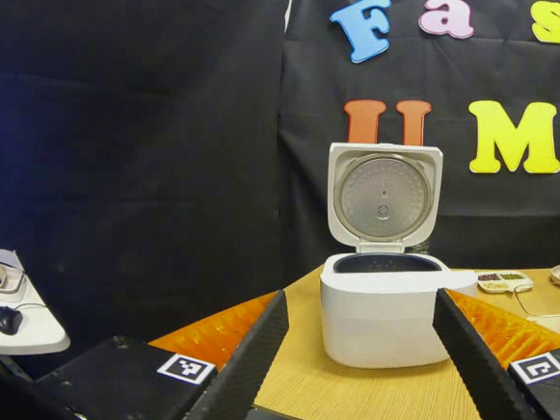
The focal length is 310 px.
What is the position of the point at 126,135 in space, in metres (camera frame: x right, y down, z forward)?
(-0.435, -0.201, 0.752)

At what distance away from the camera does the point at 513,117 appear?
29.41 inches

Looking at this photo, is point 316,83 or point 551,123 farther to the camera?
point 316,83

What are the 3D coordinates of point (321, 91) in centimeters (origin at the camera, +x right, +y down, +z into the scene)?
(13.5, -48.7, 103.3)

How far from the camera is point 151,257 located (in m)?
0.844

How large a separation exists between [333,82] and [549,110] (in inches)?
31.62

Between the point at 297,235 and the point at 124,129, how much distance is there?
0.714 meters

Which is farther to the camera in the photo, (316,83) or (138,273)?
(316,83)

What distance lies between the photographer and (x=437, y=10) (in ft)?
2.632

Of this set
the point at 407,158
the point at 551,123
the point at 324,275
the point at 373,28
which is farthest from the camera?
the point at 373,28

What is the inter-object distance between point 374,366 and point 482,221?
2.413 ft

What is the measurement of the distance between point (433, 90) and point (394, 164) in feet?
1.870

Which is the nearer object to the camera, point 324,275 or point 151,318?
point 324,275

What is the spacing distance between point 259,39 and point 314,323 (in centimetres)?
103.9

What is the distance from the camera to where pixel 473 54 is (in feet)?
2.544

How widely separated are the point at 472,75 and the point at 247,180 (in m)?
0.880

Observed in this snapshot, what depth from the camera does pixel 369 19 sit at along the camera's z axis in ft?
3.046

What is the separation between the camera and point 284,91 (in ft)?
3.540

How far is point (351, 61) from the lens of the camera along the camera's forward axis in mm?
982

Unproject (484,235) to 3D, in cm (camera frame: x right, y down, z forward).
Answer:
(64.6, 12.0, 83.7)

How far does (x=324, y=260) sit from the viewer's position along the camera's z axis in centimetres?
109.3

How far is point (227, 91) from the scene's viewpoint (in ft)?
3.059

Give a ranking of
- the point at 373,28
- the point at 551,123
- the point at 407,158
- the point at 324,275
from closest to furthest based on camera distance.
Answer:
the point at 324,275, the point at 407,158, the point at 551,123, the point at 373,28
